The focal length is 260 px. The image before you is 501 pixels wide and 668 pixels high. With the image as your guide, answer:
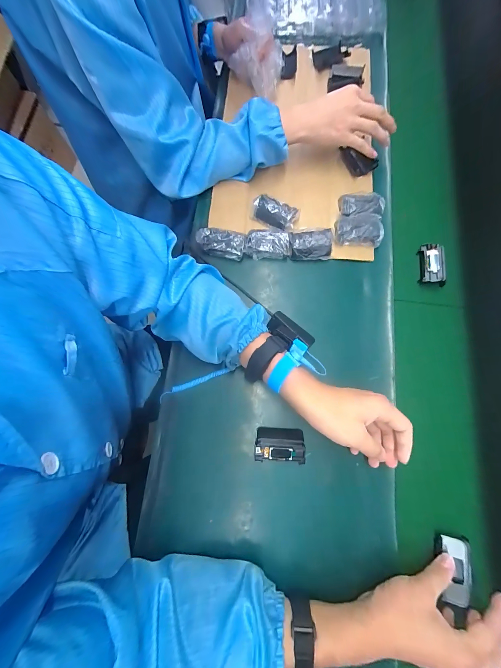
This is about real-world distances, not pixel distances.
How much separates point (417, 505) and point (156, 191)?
2.771ft

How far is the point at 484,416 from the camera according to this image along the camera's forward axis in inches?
23.49

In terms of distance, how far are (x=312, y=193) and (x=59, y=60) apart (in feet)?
1.526

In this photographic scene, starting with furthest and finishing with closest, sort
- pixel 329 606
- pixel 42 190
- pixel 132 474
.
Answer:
pixel 132 474
pixel 329 606
pixel 42 190

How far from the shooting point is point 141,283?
1.050 feet

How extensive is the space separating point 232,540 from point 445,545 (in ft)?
0.941

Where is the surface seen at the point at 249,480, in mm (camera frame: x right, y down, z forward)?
(-1, 228, 407)

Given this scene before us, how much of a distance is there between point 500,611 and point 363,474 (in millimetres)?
186

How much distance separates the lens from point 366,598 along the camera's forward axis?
319 mm

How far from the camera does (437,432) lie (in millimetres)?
472

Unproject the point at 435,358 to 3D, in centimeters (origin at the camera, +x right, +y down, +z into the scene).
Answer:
(33.8, 4.6, 47.9)

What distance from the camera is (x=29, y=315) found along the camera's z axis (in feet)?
0.710

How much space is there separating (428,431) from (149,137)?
27.22 inches

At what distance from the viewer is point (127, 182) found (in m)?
0.639

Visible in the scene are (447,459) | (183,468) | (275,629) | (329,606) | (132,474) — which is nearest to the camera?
(275,629)

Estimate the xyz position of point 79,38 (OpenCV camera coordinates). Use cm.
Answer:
(-21.9, -37.7, 33.5)

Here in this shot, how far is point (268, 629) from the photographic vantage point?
281 mm

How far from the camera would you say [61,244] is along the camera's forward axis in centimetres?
22.3

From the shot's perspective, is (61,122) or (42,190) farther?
(61,122)

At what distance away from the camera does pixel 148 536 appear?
366 millimetres

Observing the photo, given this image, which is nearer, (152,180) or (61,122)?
(152,180)

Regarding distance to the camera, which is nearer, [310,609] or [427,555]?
[310,609]

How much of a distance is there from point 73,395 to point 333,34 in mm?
859
